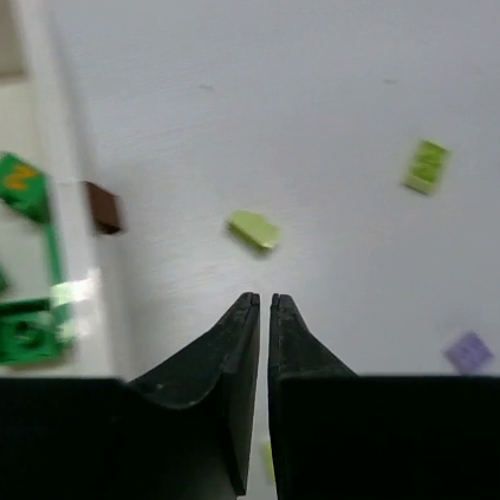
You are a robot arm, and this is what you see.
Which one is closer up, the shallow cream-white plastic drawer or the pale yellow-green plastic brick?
the shallow cream-white plastic drawer

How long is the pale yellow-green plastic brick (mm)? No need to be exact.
approximately 50 mm

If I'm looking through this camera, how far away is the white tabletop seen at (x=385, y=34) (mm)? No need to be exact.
approximately 542 mm

